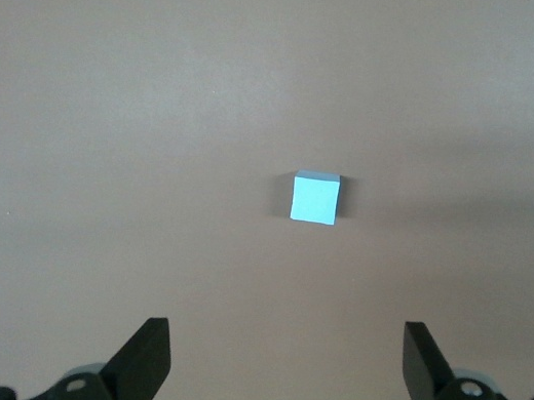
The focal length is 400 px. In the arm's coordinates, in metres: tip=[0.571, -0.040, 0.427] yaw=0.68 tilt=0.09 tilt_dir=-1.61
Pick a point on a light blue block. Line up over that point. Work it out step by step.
Light blue block: pixel (314, 189)
Where the gripper would land: (320, 199)
Offset right in the picture ≈ -0.006 m
Offset up in the picture ≈ 0.014 m
Picture right, in the arm's axes = (cos(yaw), sin(yaw)) = (cos(0.68), sin(0.68)) = (0.778, 0.629)
Picture up, in the arm's axes = (-sin(yaw), cos(yaw)) = (-0.629, 0.778)
Move = offset right × picture right + offset up × picture up = -0.006 × (0.778, 0.629) + 0.014 × (-0.629, 0.778) = (-0.013, 0.007) m
Goal = tip + move = (0.571, -0.040) + (-0.013, 0.007) = (0.558, -0.033) m
Distance to move = √((-0.013)² + 0.007²) = 0.015 m
Lined up to begin with (within 0.02 m)? 0.015 < 0.02, so yes
